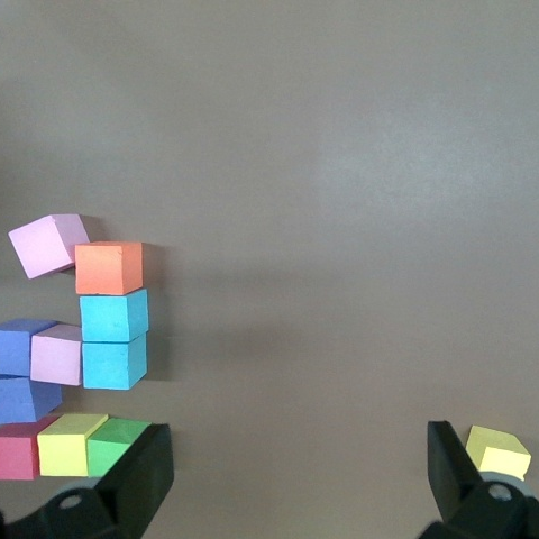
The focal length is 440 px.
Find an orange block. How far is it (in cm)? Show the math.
Pixel: (108, 266)
Endpoints: (109, 241), (109, 294)
Apparent size = 294 - 241 = 53 px
Real size ≈ 6.6 cm
Depth = focal length * real size / apparent size = 440 * 6.6 / 53 = 54.8 cm
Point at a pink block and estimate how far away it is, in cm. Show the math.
Pixel: (46, 241)
Endpoints: (40, 218), (62, 268)
Apparent size = sqrt((62 - 40)^2 + (268 - 218)^2) = 55 px
Real size ≈ 6.5 cm
Depth = focal length * real size / apparent size = 440 * 6.5 / 55 = 52.0 cm
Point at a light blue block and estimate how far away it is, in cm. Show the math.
Pixel: (113, 319)
Endpoints: (113, 296), (117, 341)
Apparent size = sqrt((117 - 113)^2 + (341 - 296)^2) = 45 px
Real size ≈ 5.8 cm
Depth = focal length * real size / apparent size = 440 * 5.8 / 45 = 56.7 cm
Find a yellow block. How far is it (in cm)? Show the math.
Pixel: (63, 440)
Endpoints: (72, 414), (72, 475)
Apparent size = 475 - 414 = 61 px
Real size ≈ 8.1 cm
Depth = focal length * real size / apparent size = 440 * 8.1 / 61 = 58.4 cm
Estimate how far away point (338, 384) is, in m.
0.616
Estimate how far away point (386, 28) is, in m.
0.553
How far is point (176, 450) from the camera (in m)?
0.633
